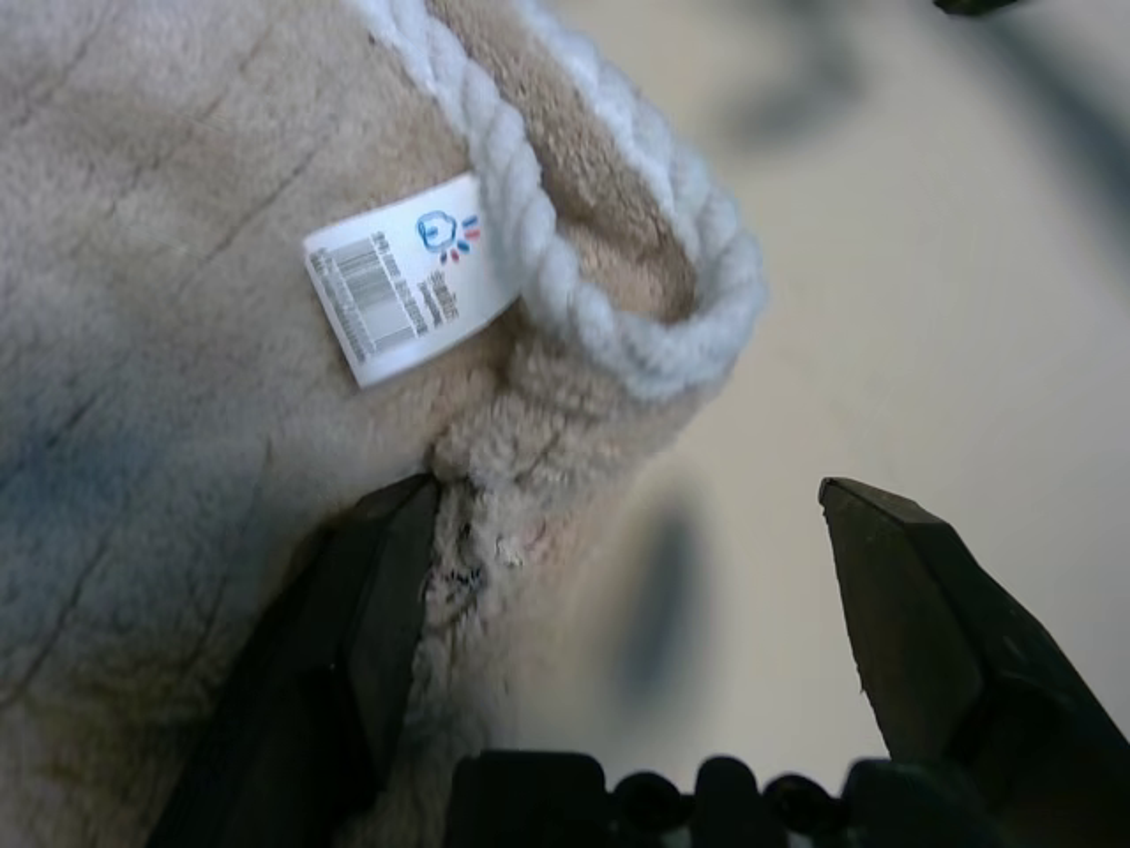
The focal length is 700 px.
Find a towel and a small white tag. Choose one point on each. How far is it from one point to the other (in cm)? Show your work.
Towel: at (189, 424), depth ~ 9.9 cm
Small white tag: at (406, 278), depth ~ 11.1 cm
Offset in the image plane ~ 3.7 cm
Depth offset = 11.1 - 9.9 = 1.2 cm
Distance = sqrt(offset in the image plane**2 + depth offset**2) = sqrt(3.7**2 + 1.2**2) = 3.9 cm
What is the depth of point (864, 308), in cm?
20.9
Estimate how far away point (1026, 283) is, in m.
0.24
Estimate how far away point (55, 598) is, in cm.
8.6
